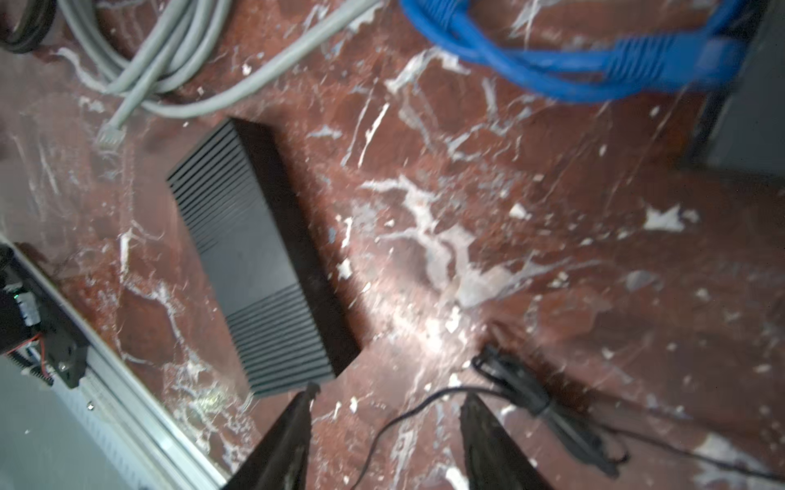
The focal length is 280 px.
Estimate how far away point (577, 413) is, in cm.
12.6
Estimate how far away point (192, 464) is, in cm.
25.5
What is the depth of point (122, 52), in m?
0.207
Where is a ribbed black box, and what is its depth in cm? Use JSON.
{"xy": [295, 344], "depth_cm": 14.8}
